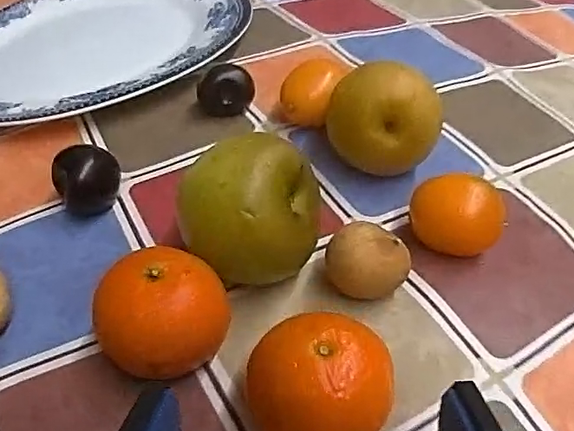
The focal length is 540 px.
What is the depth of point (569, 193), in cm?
22.7
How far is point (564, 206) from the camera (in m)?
0.221
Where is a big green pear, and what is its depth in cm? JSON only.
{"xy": [250, 207], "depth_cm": 15.7}
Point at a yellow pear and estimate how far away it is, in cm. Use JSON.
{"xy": [384, 119], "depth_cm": 20.0}
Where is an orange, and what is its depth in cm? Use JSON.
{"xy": [320, 385], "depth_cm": 12.9}
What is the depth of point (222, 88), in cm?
24.1
